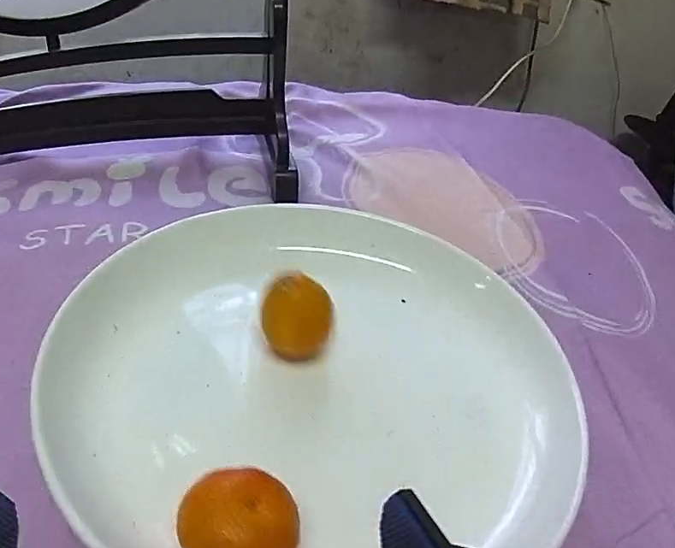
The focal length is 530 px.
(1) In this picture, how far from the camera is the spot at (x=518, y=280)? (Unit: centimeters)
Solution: 35.0 cm
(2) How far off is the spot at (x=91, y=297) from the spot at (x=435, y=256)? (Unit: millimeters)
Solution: 199 mm
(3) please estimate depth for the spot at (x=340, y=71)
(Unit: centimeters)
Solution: 104.7 cm
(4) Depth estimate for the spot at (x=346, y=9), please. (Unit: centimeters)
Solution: 96.6 cm
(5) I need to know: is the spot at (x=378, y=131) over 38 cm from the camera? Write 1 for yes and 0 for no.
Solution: 1
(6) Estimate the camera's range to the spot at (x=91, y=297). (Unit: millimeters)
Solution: 243 mm
